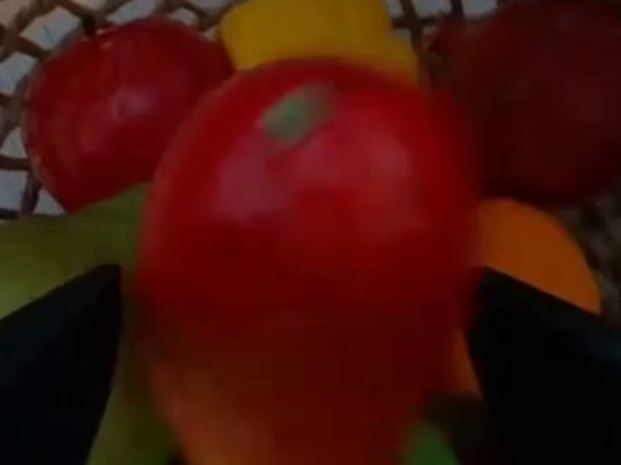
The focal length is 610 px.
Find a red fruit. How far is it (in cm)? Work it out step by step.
Position in the image: (117, 90)
Endpoints: (45, 188), (173, 21)
Apparent span = √((173 - 45)² + (188 - 21)²) = 210 px
Real span ≈ 6.9 cm
Depth = focal length · real span / apparent span = 610 · 6.9 / 210 = 20.0 cm
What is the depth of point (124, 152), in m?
0.186
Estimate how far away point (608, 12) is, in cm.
18.9
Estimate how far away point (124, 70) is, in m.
0.188
